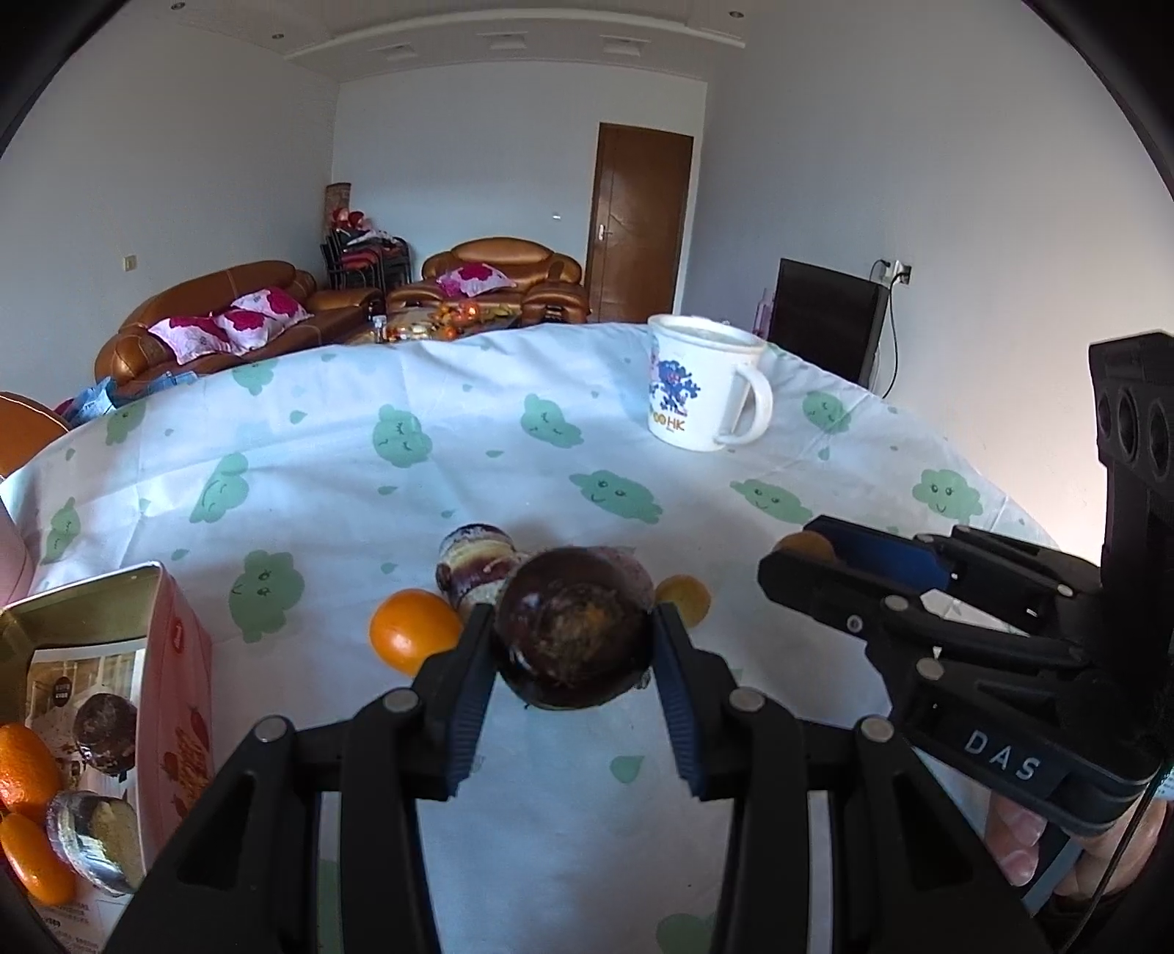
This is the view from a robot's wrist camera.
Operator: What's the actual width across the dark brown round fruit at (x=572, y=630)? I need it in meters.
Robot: 0.039
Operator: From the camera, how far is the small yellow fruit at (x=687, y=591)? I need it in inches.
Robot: 7.7
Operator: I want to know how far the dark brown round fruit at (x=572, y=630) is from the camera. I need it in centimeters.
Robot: 10.2
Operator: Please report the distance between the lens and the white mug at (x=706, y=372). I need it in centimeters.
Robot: 31.6
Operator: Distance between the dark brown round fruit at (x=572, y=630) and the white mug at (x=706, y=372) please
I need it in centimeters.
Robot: 26.8
